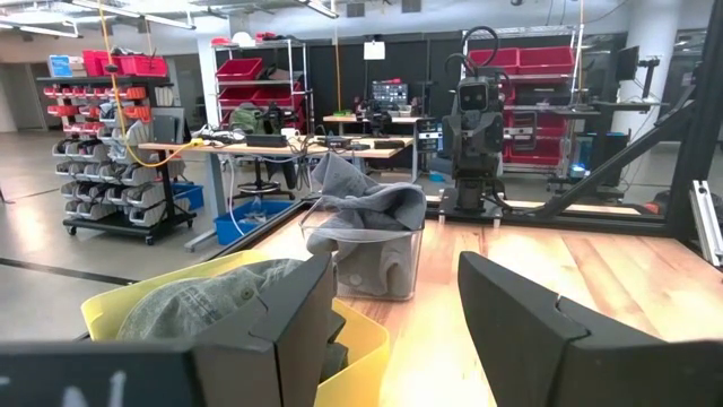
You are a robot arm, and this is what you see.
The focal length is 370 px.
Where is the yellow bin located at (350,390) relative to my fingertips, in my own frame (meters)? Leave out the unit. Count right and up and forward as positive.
-0.021, -0.169, 0.114

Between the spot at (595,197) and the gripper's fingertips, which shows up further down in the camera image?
the gripper's fingertips

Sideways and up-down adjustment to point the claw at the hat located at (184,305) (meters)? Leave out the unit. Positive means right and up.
-0.156, -0.120

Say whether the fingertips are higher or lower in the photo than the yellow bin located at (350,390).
higher

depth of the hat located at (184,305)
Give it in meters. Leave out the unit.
0.294

